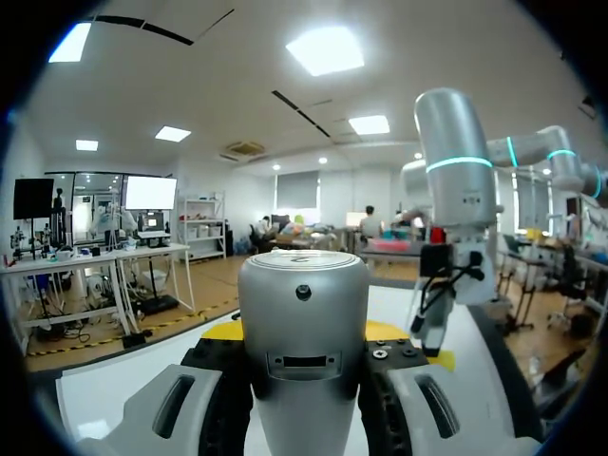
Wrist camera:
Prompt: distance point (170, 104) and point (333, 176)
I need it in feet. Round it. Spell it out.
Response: Fourteen feet.

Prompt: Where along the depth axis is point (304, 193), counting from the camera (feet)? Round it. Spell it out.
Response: Eighteen feet.

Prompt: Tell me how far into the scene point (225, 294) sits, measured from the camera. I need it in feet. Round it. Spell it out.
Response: Eight feet.

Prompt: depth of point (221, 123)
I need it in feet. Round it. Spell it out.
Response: Nine feet.

